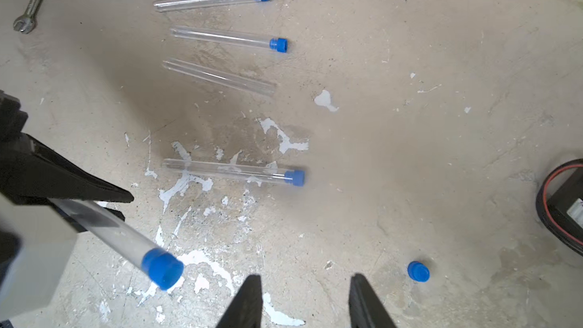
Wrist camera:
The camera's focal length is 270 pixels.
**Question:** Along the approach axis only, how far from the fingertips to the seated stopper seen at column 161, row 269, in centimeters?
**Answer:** 3.9

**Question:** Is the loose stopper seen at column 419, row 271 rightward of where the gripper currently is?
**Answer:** yes

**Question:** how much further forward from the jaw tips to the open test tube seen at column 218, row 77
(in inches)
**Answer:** 10.6

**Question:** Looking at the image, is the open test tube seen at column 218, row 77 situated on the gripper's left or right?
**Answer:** left

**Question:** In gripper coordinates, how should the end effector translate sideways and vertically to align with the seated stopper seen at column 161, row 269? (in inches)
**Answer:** 3.2 to the left, 1.5 down

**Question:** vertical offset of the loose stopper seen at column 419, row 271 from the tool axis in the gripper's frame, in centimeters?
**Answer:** 12.5 down

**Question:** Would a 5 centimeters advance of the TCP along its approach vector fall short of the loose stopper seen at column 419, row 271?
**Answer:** yes

